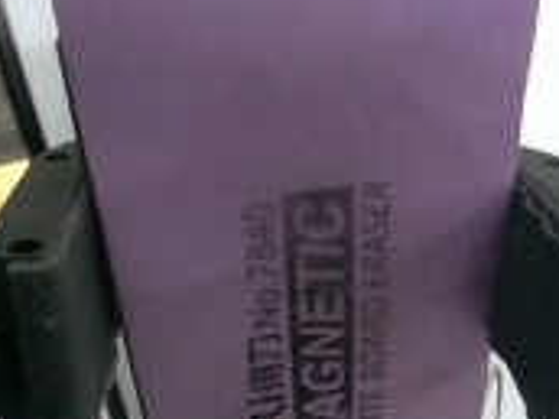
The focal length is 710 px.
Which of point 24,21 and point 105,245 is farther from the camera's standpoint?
point 24,21

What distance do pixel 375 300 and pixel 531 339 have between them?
2.1 centimetres

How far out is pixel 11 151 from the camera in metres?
1.332

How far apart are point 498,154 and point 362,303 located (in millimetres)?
27

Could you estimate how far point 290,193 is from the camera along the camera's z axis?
0.301 ft

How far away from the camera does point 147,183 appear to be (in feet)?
0.293

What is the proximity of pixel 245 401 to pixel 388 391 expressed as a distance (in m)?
0.021

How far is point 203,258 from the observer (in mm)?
94

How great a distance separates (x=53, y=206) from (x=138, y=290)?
0.016 m

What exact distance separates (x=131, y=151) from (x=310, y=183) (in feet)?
0.075

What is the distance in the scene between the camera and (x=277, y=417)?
0.339ft

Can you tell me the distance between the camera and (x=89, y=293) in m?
0.088

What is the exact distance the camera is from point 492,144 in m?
0.093

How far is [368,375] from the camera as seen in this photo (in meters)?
0.103

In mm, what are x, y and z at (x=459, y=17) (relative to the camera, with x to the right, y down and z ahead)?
(21, -22, 84)

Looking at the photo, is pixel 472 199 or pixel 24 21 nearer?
pixel 472 199

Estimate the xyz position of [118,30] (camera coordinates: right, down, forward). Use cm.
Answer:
(-1.8, -2.0, 8.1)

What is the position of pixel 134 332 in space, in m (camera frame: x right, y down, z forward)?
(-0.020, 0.017, 0.097)

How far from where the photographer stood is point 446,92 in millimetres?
88

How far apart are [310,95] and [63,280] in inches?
1.43
